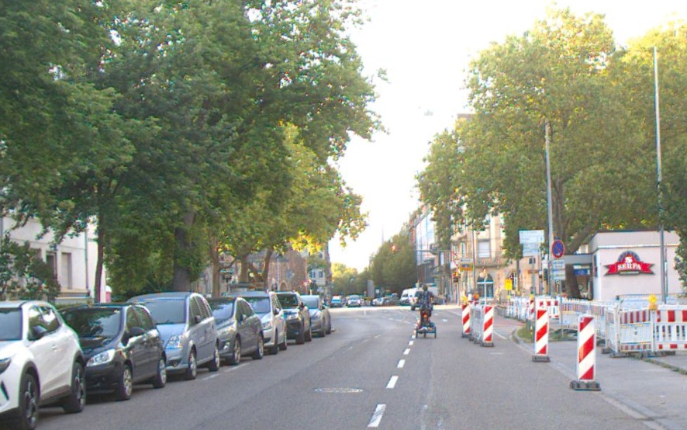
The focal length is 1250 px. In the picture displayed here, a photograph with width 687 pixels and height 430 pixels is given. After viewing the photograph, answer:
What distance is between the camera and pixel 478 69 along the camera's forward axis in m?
75.0

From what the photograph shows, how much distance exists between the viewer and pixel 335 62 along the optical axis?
48.5 m

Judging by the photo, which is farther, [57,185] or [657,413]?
[57,185]

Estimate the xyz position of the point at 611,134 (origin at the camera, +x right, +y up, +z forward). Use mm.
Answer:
(15941, 4568, 73761)

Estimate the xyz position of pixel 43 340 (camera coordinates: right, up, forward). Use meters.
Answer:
(-3.79, -1.53, 16.26)

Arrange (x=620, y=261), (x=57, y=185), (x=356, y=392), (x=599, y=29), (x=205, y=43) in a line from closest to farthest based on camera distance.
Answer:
1. (x=356, y=392)
2. (x=57, y=185)
3. (x=205, y=43)
4. (x=620, y=261)
5. (x=599, y=29)

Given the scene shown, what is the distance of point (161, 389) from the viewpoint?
21.8 m

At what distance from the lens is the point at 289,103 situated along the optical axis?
46.0 m

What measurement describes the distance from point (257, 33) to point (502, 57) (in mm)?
32340

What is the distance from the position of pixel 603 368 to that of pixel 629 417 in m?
9.87

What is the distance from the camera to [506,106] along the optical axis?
7452 centimetres

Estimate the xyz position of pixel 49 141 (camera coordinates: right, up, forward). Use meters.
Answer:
(-5.41, 1.27, 23.90)

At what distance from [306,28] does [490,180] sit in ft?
104

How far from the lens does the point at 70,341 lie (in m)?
17.4

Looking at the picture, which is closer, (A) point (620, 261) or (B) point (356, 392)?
(B) point (356, 392)

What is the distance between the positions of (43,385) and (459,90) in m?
62.2

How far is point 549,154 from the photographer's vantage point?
242ft

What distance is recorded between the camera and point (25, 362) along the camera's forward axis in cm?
1510

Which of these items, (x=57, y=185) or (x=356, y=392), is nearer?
(x=356, y=392)

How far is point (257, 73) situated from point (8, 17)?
75.6 feet

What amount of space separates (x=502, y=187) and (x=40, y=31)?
182ft

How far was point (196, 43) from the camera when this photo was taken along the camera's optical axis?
1696 inches

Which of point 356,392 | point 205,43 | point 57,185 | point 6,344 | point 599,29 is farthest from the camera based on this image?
point 599,29
